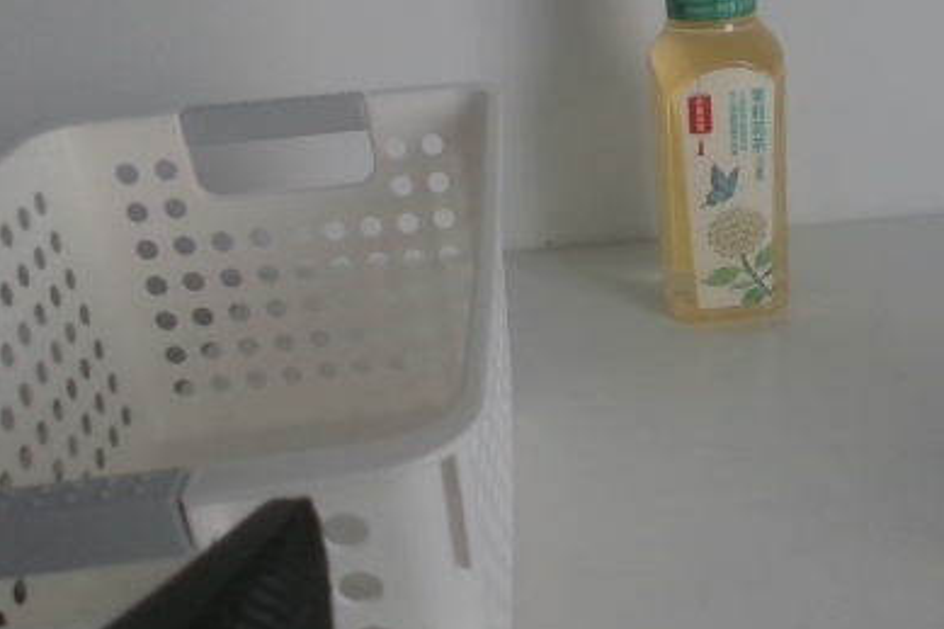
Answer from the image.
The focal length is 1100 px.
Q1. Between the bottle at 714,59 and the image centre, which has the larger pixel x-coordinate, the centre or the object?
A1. The object

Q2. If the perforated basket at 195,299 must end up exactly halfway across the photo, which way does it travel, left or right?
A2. Right

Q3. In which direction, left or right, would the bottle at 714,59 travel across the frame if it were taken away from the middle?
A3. Right

